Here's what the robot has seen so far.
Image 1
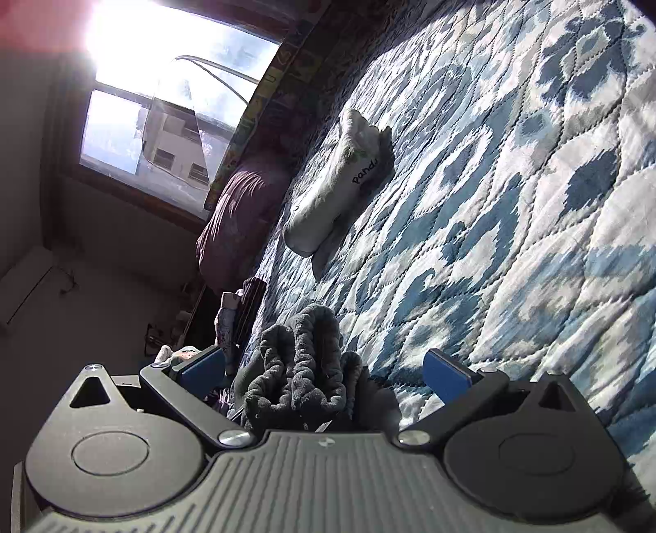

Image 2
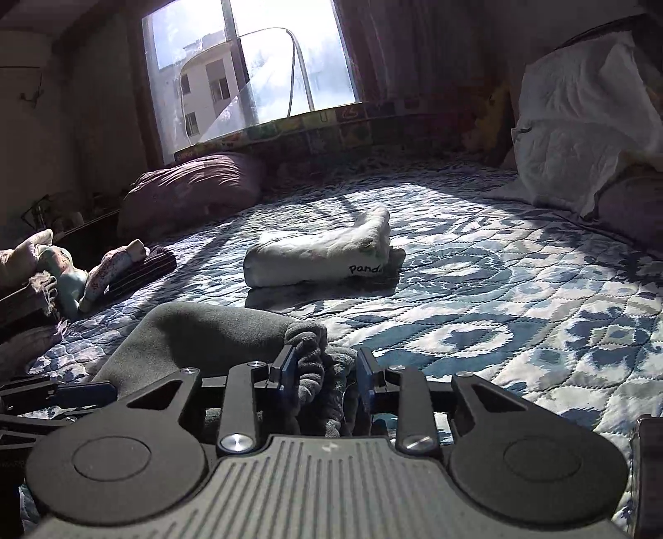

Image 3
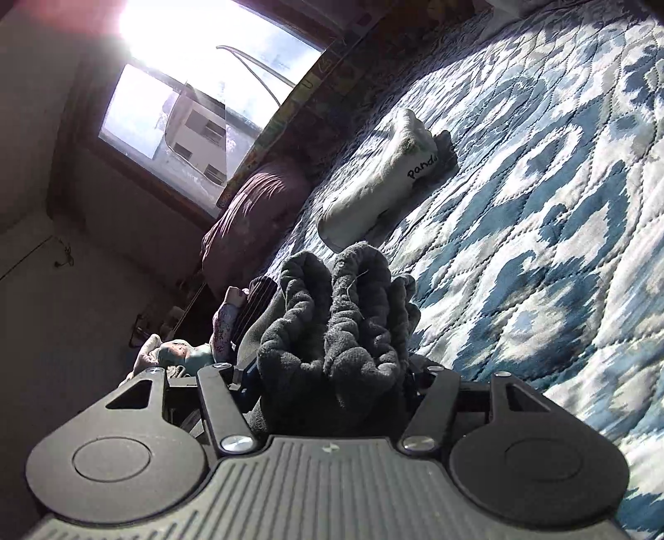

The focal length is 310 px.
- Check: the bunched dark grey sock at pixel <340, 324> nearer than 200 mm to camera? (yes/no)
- yes
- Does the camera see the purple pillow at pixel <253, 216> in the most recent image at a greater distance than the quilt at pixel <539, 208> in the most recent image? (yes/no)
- yes
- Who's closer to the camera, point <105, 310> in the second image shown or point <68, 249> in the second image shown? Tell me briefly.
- Point <105, 310> in the second image shown, it seems.
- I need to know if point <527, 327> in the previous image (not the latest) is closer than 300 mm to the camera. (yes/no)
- yes
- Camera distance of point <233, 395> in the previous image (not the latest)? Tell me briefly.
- Looks like 77 mm.
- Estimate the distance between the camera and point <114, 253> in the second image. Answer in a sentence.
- Its depth is about 575 mm.
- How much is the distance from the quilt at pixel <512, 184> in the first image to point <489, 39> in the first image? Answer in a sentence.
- It comes to 232 mm.
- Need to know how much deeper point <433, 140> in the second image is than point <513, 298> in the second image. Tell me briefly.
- Roughly 1324 mm farther from the camera.
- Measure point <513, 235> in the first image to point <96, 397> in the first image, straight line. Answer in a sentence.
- It comes to 190 mm.
